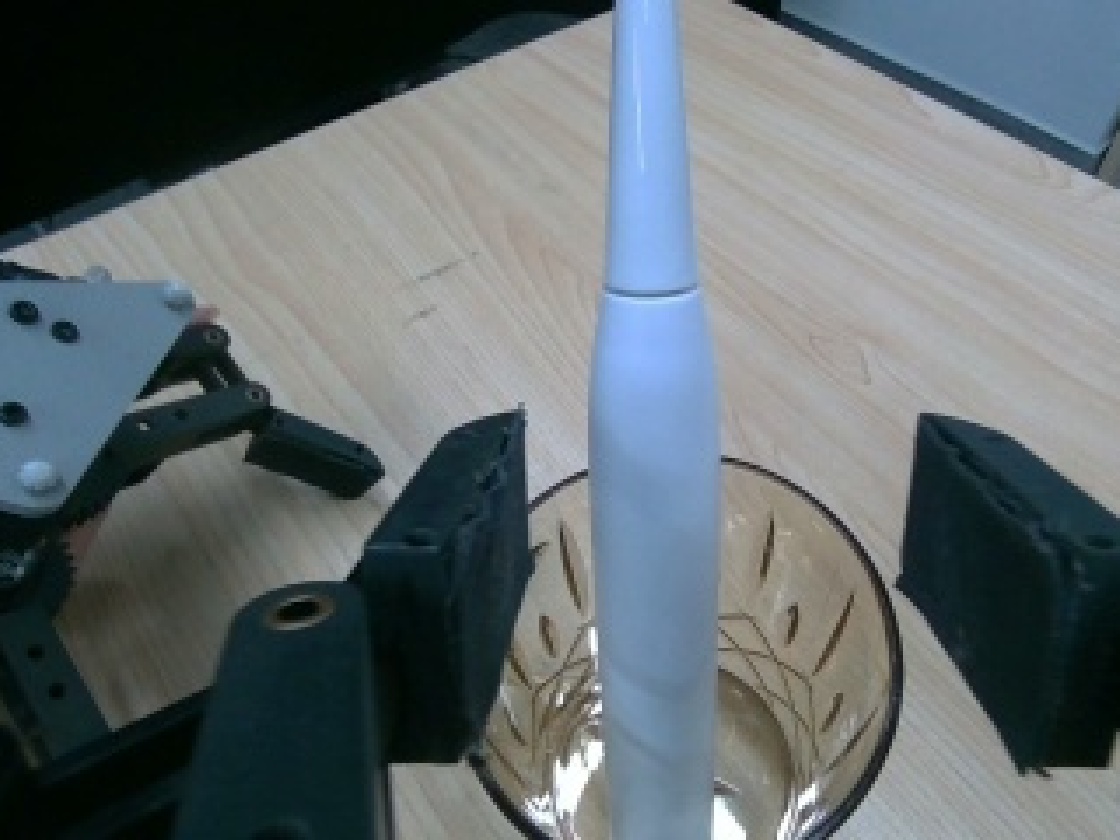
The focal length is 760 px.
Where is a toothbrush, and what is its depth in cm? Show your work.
Location: (652, 421)
Endpoints: (593, 420), (715, 420)
Size in the image = 715 - 593 = 122 px
True size ≈ 2.1 cm
Distance from the camera = focal length * true size / size in the image = 760 * 2.1 / 122 = 13.1 cm
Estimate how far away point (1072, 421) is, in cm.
28.3
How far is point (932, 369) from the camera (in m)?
0.299
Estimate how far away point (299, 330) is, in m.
0.321
